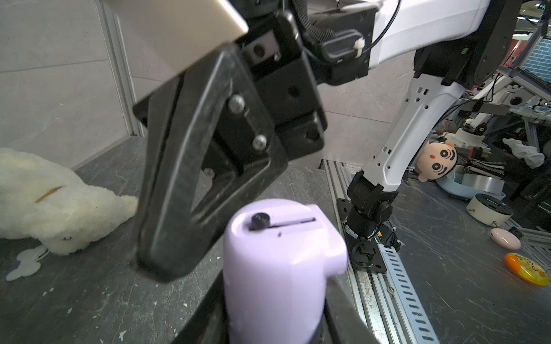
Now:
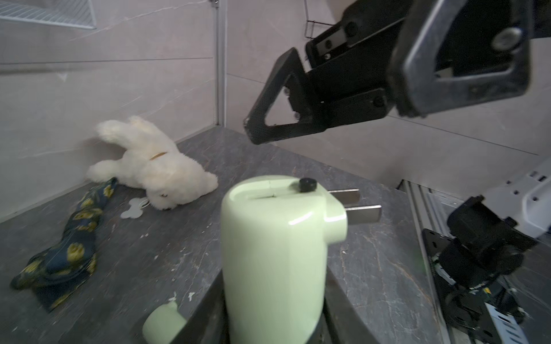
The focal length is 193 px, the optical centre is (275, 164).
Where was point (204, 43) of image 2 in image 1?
[91, 43]
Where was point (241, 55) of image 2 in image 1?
[146, 54]
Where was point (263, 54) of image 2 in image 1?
[172, 53]
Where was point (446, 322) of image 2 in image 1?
[353, 268]
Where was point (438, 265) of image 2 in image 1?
[347, 226]
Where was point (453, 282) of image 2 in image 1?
[356, 236]
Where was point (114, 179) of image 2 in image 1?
out of view
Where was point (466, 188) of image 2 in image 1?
[365, 157]
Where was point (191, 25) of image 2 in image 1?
[67, 22]
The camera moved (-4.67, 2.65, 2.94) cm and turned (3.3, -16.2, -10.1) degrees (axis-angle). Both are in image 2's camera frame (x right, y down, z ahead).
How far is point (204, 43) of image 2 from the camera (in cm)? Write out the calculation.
Same point in image 1: (91, 43)
Lens distortion: small, but non-square pixels can throw off triangulation
Depth by eye ≈ 67.1 cm
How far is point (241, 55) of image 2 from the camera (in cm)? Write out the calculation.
Same point in image 1: (146, 54)
Lens distortion: small, but non-square pixels can throw off triangulation
Depth by eye ≈ 72.4 cm
